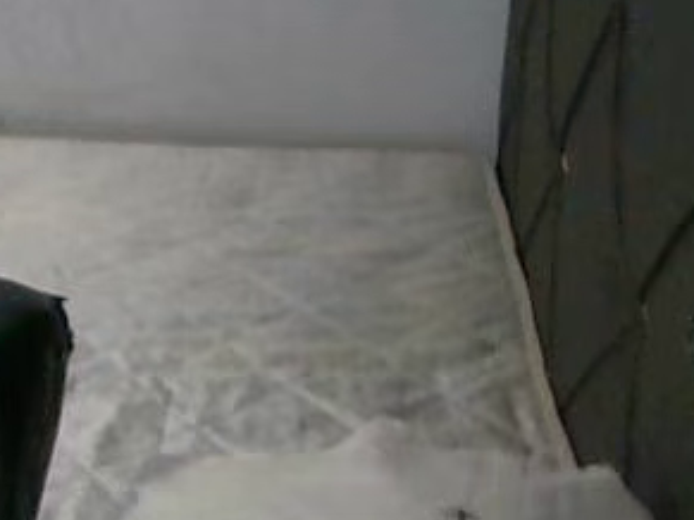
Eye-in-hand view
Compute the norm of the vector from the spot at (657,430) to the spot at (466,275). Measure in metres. 0.447
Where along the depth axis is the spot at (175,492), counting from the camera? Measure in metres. 0.544
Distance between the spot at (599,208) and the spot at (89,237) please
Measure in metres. 0.576
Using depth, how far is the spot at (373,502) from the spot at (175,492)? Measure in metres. 0.126
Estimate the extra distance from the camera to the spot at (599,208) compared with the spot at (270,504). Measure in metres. 0.203
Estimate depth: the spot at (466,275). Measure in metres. 0.986
